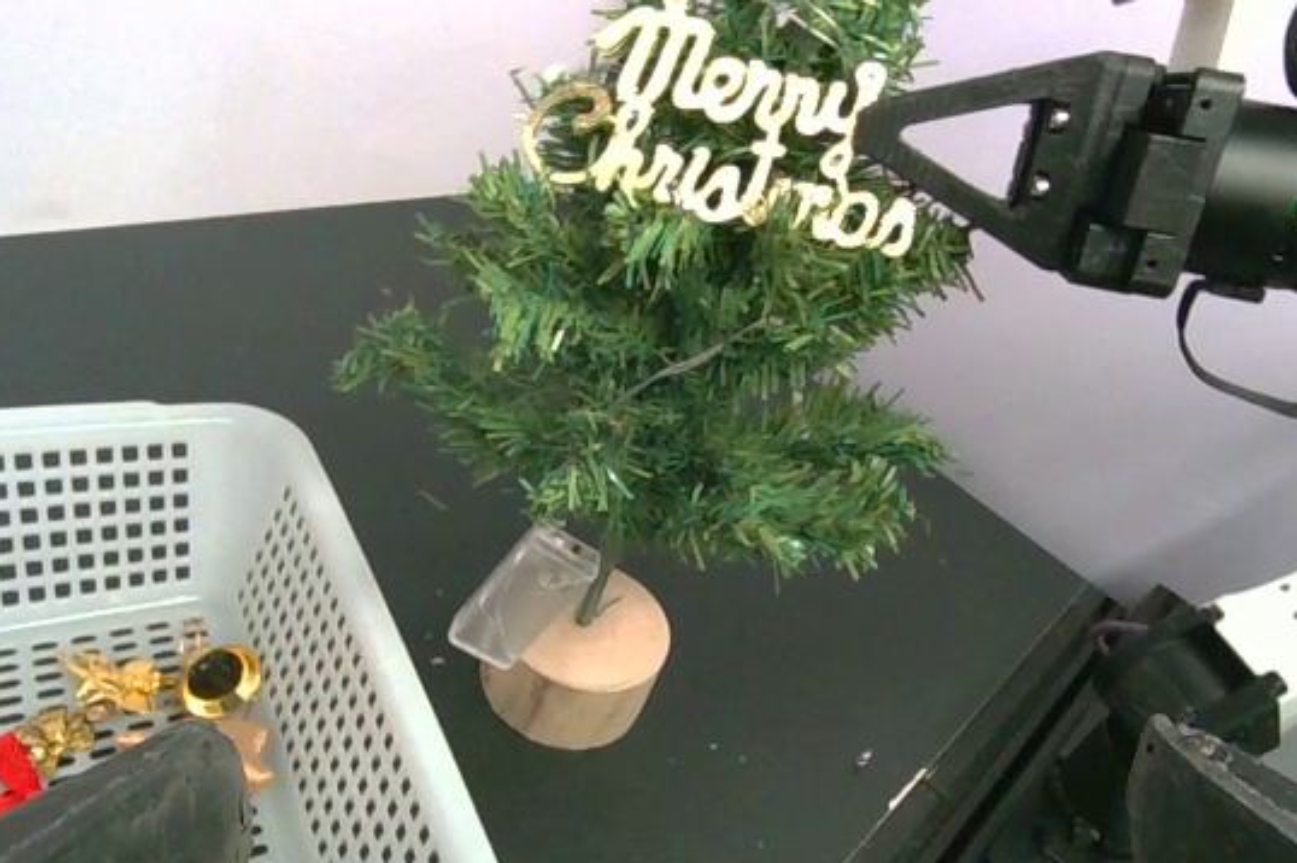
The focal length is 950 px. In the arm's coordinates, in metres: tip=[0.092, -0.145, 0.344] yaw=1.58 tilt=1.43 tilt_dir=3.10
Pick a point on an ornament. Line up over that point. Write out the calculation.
Ornament: at (131, 685)
Where the gripper would land: below the image
Error right in the image ≈ -0.166 m
Error up in the image ≈ 0.230 m
Image right, in the arm's axes = (cos(yaw), sin(yaw)) = (cos(1.58), sin(1.58)) = (-0.009, 1.000)
Image up, in the arm's axes = (-sin(yaw), cos(yaw)) = (-1.000, -0.009)
Move = error right × image right + error up × image up = -0.166 × (-0.009, 1.000) + 0.230 × (-1.000, -0.009) = (-0.229, -0.168) m
New position = tip + move = (0.092, -0.145) + (-0.229, -0.168) = (-0.137, -0.313) m
Length of the move = √((-0.229)² + (-0.168)²) = 0.284 m
Lined up before the move (within 0.02 m)? 0.284 ≥ 0.02, so no
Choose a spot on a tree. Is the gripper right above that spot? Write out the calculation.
Tree: at (661, 377)
Where the gripper would land: below the image
Error right in the image ≈ 0.019 m
Error up in the image ≈ 0.254 m
Image right, in the arm's axes = (cos(yaw), sin(yaw)) = (cos(1.58), sin(1.58)) = (-0.009, 1.000)
Image up, in the arm's axes = (-sin(yaw), cos(yaw)) = (-1.000, -0.009)
Move = error right × image right + error up × image up = 0.019 × (-0.009, 1.000) + 0.254 × (-1.000, -0.009) = (-0.254, 0.017) m
New position = tip + move = (0.092, -0.145) + (-0.254, 0.017) = (-0.162, -0.128) m
Length of the move = √((-0.254)² + 0.017²) = 0.255 m
Lined up (within 0.02 m)? 0.255 ≥ 0.02, so no
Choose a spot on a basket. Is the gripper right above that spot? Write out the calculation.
Basket: at (102, 526)
Where the gripper would land: below the image
Error right in the image ≈ -0.204 m
Error up in the image ≈ 0.284 m
Image right, in the arm's axes = (cos(yaw), sin(yaw)) = (cos(1.58), sin(1.58)) = (-0.009, 1.000)
Image up, in the arm's axes = (-sin(yaw), cos(yaw)) = (-1.000, -0.009)
Move = error right × image right + error up × image up = -0.204 × (-0.009, 1.000) + 0.284 × (-1.000, -0.009) = (-0.282, -0.207) m
New position = tip + move = (0.092, -0.145) + (-0.282, -0.207) = (-0.190, -0.352) m
Length of the move = √((-0.282)² + (-0.207)²) = 0.350 m
Lined up (within 0.02 m)? 0.350 ≥ 0.02, so no
